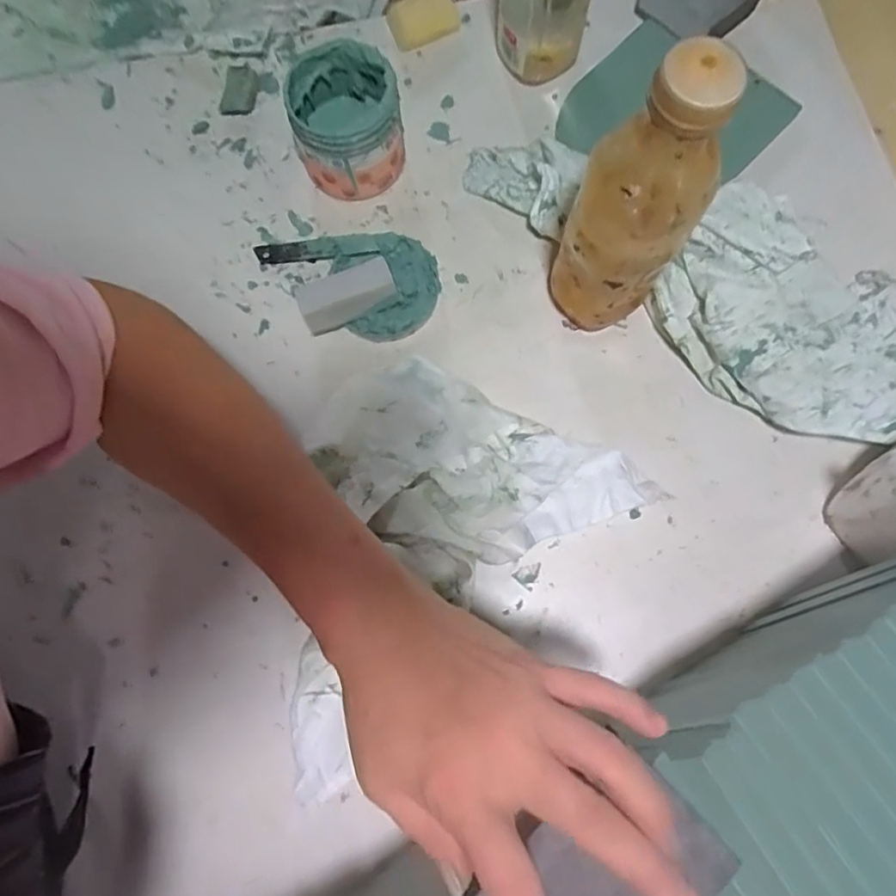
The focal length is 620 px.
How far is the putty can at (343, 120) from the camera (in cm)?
46.5
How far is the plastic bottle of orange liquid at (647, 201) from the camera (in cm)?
37.4
